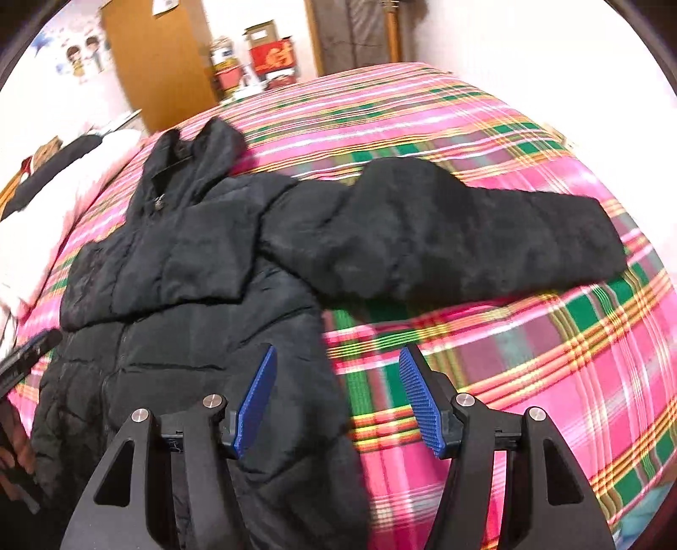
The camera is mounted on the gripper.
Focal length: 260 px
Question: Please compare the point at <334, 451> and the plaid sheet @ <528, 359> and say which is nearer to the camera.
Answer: The point at <334, 451>.

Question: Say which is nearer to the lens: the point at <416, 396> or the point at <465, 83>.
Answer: The point at <416, 396>.

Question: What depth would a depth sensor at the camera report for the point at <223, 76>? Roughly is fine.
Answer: 161 cm.

